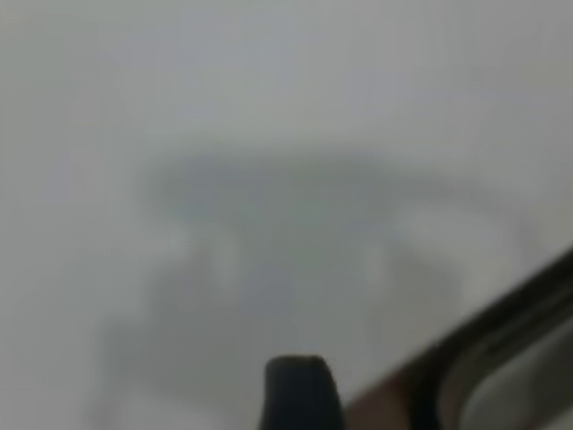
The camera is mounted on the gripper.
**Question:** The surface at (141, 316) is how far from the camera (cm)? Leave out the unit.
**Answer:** 43.1

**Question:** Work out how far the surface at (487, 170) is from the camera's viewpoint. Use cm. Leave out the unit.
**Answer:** 44.0

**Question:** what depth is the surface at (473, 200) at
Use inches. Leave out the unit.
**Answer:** 17.3

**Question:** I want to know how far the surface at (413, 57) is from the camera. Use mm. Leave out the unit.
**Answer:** 441

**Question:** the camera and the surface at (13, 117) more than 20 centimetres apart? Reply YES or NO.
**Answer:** YES

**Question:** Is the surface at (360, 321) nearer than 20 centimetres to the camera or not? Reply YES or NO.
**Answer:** NO

